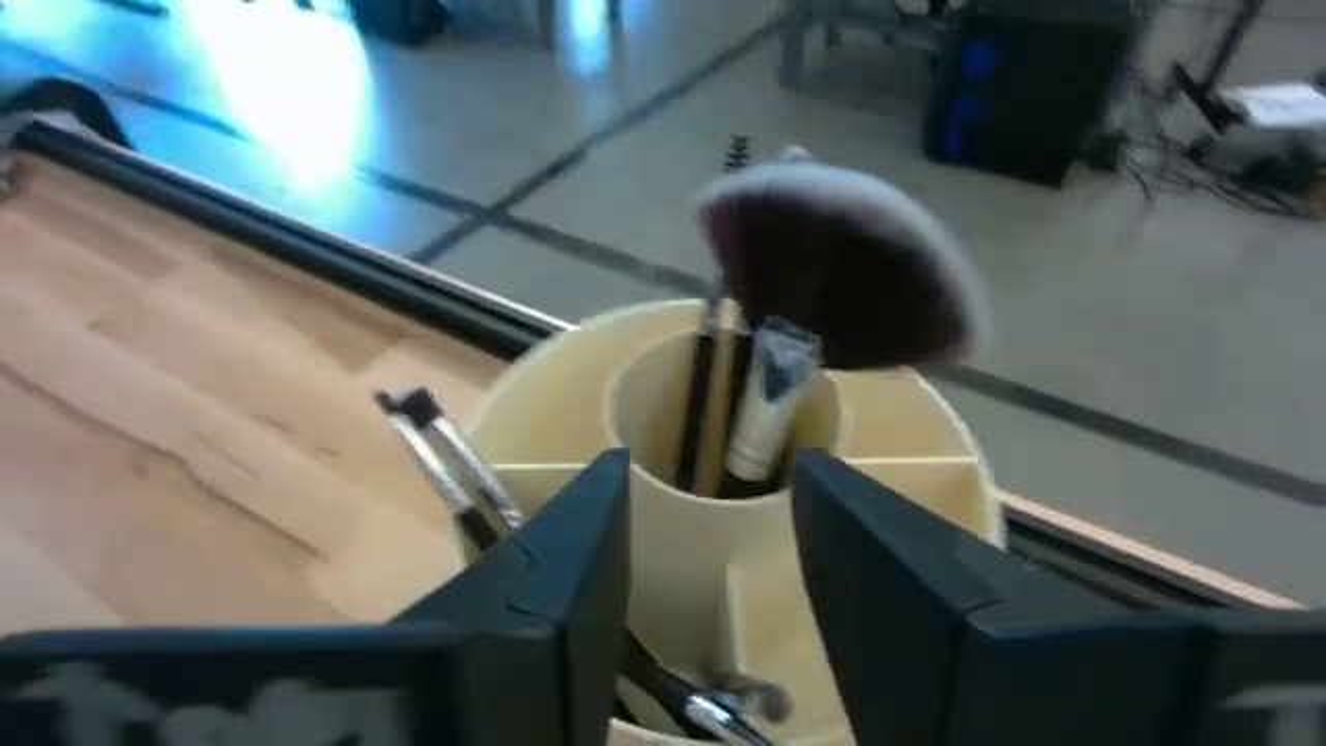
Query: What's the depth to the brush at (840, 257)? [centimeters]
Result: about 15 centimeters
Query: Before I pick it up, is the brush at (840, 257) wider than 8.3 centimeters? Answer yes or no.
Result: no
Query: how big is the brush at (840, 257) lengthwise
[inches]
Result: about 3 inches
